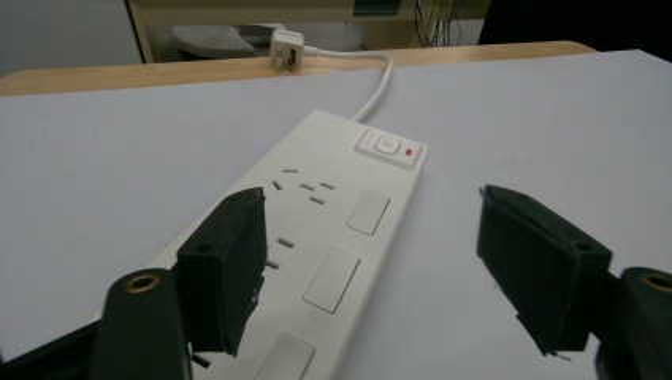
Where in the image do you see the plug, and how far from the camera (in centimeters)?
[287, 48], 37.3 centimeters

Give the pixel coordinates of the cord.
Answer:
(384, 83)

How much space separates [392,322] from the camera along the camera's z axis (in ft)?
0.53

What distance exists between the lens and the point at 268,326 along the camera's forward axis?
0.13 meters

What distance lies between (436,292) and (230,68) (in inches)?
12.40

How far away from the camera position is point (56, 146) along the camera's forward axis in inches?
8.79

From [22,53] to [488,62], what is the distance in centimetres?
132.4

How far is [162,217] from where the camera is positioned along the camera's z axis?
0.624 ft

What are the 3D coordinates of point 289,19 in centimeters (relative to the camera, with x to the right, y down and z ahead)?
(-18.1, -65.3, 131.1)

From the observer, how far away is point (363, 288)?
0.470 ft

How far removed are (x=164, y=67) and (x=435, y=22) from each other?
4.715 ft

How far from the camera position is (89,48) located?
1.09 metres

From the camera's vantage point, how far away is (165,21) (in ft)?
3.82

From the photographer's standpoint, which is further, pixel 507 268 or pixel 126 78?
pixel 126 78

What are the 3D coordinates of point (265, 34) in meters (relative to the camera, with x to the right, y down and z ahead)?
(-0.368, -0.812, 1.779)

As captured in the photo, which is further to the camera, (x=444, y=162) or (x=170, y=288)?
(x=444, y=162)

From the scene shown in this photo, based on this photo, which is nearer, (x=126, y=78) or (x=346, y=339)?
(x=346, y=339)

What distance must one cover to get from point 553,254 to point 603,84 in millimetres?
448

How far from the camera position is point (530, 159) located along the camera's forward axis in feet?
0.89
